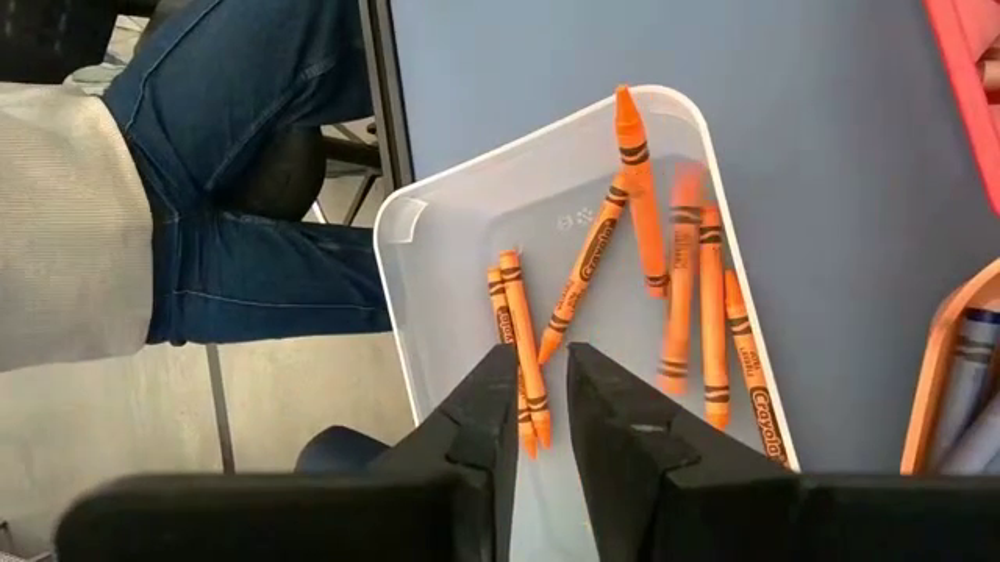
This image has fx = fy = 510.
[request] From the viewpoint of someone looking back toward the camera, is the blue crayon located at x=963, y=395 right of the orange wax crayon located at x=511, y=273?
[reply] no
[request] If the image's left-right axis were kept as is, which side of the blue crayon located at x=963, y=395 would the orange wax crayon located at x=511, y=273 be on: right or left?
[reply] left
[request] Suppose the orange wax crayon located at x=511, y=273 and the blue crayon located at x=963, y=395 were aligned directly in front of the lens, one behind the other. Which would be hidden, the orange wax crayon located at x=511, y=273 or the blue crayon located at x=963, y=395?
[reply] the orange wax crayon
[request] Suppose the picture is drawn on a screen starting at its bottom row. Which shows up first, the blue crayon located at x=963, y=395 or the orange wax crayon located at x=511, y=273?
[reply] the blue crayon
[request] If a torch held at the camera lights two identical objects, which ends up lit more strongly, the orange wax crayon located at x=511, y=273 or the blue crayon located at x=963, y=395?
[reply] the blue crayon
